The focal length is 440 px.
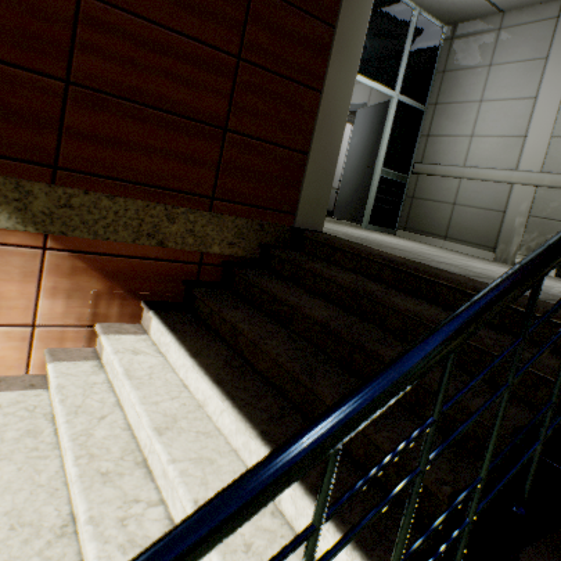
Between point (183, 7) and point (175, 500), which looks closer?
point (175, 500)

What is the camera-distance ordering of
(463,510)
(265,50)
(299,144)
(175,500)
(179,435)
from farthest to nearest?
(299,144), (265,50), (179,435), (175,500), (463,510)

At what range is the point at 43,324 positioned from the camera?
9.83 ft

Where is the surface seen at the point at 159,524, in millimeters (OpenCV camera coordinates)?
(-438, 904, 1744)

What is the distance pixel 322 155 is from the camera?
11.9ft

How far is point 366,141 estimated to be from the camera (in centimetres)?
737

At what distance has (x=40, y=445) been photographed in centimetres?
236

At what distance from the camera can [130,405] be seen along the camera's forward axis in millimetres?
2388

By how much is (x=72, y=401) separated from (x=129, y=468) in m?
0.66

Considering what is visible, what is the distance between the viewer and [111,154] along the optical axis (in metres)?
2.90

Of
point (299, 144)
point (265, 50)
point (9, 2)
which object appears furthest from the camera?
point (299, 144)

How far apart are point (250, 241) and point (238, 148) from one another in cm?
71

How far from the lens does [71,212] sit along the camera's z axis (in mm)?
2858

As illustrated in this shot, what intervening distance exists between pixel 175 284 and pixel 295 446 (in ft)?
8.97

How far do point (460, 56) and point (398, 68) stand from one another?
964mm

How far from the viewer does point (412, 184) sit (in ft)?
22.4

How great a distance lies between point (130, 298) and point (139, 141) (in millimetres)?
1065

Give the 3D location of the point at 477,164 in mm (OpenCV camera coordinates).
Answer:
(2744, -1624, 5850)

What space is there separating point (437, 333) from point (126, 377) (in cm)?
198

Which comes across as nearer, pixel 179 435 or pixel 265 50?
pixel 179 435

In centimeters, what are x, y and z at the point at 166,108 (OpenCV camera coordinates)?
(-74, -115, 298)

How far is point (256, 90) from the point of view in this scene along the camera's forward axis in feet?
10.6

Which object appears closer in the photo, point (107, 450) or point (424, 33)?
point (107, 450)
